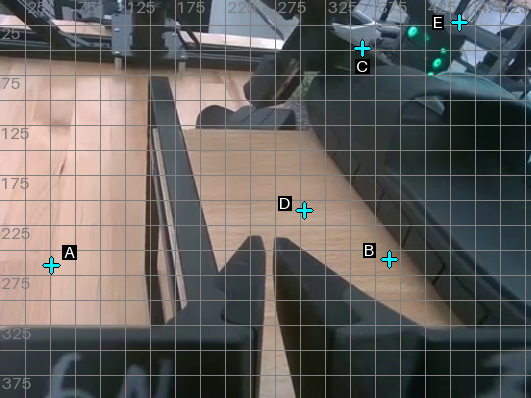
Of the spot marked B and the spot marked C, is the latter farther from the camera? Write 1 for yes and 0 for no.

1

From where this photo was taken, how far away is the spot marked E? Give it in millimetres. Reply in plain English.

That's 3389 mm.

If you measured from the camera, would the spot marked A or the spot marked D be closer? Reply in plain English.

The spot marked D sits closer.

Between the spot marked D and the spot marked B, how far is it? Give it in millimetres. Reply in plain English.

Approximately 49 mm.

